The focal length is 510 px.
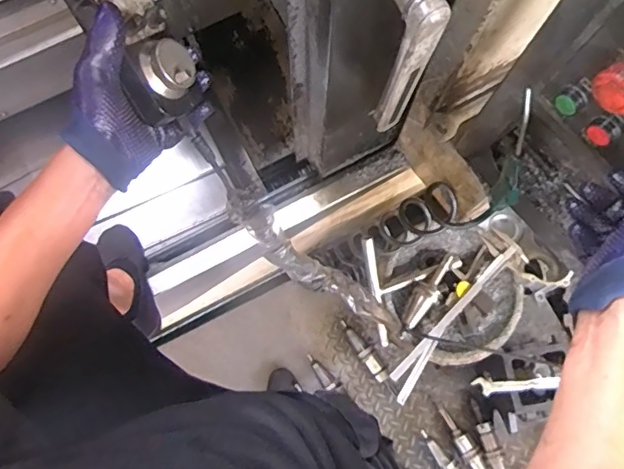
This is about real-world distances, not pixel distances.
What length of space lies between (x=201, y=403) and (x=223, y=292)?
2.699 feet

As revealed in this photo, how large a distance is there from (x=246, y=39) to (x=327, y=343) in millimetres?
961

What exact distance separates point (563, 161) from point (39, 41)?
1.008 metres

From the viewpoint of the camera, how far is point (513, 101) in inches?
22.95

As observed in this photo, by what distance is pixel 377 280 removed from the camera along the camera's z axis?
1053 millimetres

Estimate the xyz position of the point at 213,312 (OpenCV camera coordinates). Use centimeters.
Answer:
(-26.5, 21.0, 138.1)

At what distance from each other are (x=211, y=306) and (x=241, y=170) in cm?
37.4

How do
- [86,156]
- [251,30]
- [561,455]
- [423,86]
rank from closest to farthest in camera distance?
[561,455], [86,156], [423,86], [251,30]

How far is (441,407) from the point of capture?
133.1 centimetres

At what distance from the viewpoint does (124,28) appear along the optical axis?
17.23 inches

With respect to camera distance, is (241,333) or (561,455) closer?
(561,455)

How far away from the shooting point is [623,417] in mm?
382

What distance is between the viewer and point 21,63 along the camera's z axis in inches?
41.34

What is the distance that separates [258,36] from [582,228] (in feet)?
4.382

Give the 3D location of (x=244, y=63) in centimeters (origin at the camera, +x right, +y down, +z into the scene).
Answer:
(-22.0, -55.6, 166.8)

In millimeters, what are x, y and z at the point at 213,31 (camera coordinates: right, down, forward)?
(-302, -623, 1578)

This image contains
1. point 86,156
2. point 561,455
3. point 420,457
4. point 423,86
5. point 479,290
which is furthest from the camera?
point 420,457

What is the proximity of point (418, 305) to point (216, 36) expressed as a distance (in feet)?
3.471

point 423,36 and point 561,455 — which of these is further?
point 423,36

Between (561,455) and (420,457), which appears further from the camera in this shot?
(420,457)

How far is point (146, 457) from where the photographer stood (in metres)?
0.481

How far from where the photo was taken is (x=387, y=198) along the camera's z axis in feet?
3.887

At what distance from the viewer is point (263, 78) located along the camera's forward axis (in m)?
1.691
